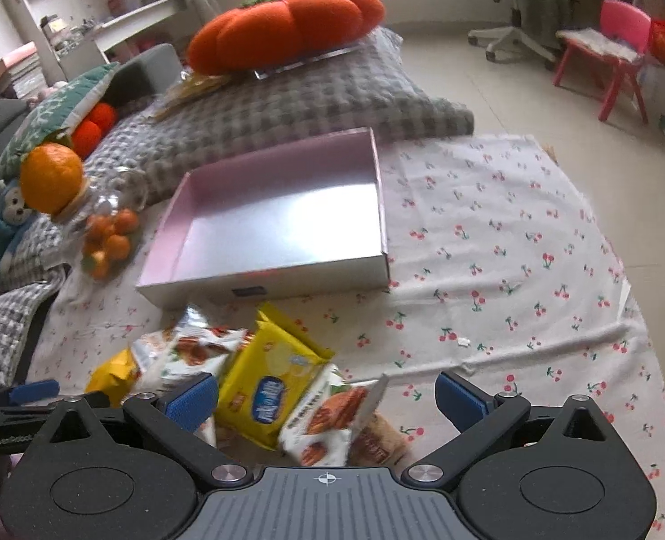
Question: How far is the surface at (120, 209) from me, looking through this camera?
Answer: That's 41.1 cm.

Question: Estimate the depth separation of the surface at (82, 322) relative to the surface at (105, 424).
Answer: Around 30.5 cm, I think.

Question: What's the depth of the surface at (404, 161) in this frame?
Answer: Around 38.5 cm.

